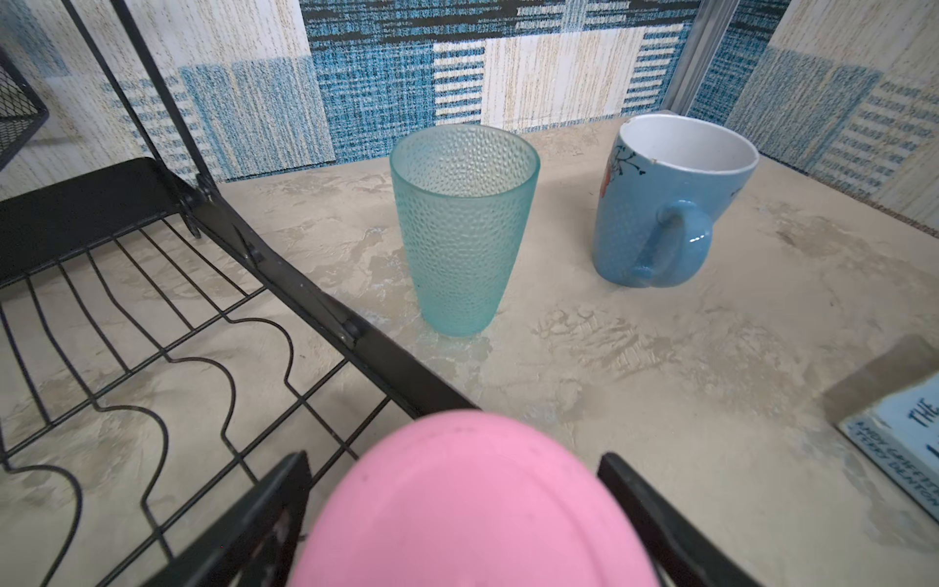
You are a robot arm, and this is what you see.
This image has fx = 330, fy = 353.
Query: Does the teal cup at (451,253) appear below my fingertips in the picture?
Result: no
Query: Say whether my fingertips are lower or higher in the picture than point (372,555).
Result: higher
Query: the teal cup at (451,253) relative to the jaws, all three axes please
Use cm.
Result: 0.1 cm to the left; 2.3 cm up; 10.1 cm forward
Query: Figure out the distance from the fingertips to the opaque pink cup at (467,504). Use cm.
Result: ~4.6 cm
